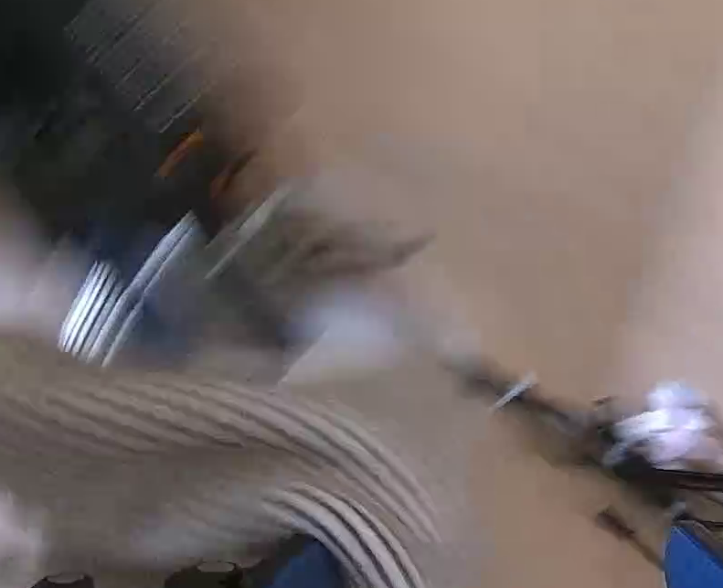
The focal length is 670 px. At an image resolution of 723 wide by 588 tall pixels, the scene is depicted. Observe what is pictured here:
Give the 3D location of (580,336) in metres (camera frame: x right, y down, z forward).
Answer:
(0.135, 0.025, 0.407)

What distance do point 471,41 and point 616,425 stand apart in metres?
0.243

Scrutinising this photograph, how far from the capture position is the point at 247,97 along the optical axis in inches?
17.11

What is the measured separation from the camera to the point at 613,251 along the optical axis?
0.389 m

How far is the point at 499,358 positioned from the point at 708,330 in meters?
0.133

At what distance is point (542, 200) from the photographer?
39.5 centimetres

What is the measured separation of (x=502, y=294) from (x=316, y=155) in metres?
0.147

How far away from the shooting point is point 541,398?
1.248 ft

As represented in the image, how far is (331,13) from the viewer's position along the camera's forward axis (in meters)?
0.404

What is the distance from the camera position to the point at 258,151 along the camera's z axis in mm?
442

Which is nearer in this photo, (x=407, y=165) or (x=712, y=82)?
(x=712, y=82)

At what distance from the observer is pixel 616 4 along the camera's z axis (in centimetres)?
35.0

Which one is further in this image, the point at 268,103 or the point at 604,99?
the point at 268,103

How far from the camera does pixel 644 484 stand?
0.347m

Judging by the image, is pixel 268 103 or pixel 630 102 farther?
pixel 268 103

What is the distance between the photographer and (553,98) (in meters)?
0.378

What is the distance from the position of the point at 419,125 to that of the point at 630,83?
128 millimetres

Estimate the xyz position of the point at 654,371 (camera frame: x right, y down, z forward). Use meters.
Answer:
(0.182, 0.047, 0.396)

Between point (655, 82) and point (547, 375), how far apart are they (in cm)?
18.8

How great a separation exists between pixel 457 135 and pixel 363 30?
3.50 inches

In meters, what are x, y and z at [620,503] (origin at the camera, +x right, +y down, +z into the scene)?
(0.132, 0.108, 0.323)
